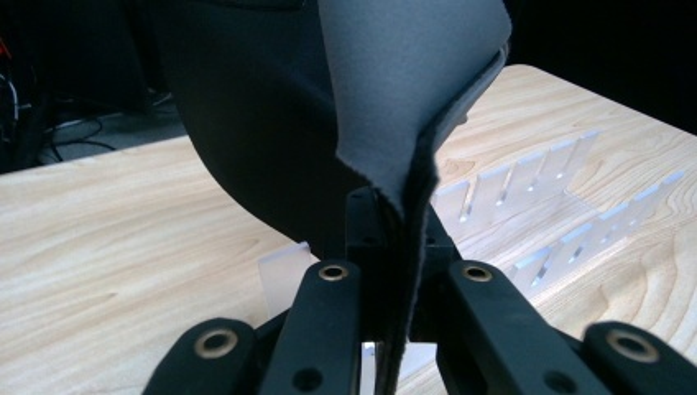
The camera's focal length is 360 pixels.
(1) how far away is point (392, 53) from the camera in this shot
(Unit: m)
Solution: Roughly 0.066 m
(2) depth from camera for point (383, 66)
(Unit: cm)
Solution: Roughly 6.7 cm
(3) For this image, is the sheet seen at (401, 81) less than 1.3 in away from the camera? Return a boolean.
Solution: False
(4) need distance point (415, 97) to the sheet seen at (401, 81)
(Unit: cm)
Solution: Roughly 0.4 cm
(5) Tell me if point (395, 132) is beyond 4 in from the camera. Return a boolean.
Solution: False
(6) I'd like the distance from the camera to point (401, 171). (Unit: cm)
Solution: Roughly 7.3 cm
